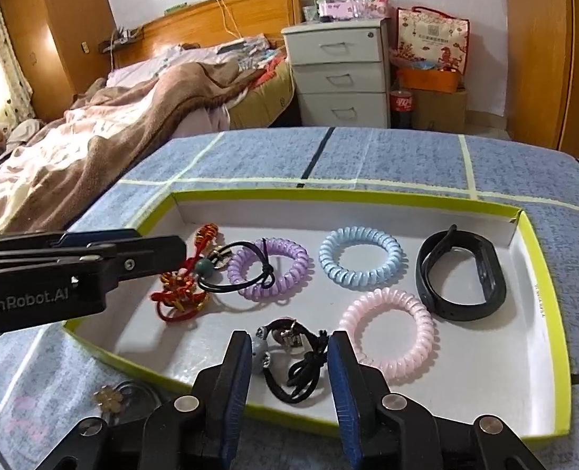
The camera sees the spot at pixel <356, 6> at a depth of 47.8 in.
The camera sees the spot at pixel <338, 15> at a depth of 48.7 in.
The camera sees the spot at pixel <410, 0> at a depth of 47.8 in.
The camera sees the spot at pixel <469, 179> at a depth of 10.3 in.
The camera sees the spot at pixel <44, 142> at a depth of 45.4 in.
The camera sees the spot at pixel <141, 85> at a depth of 53.8 in.
